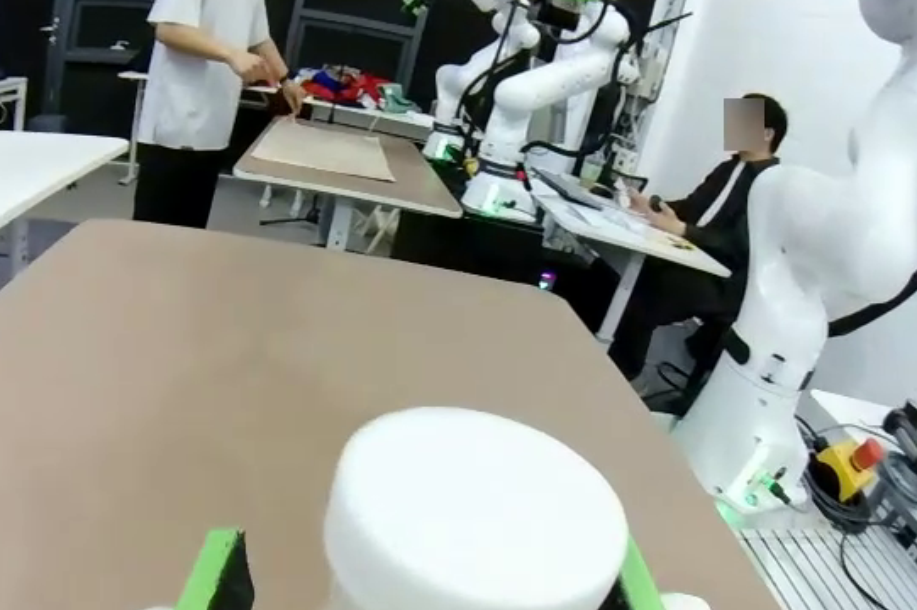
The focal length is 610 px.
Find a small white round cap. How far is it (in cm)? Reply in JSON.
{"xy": [477, 536], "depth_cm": 8.7}
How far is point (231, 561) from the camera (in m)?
0.125
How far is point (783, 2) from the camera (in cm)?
266.5
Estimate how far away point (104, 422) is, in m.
0.341
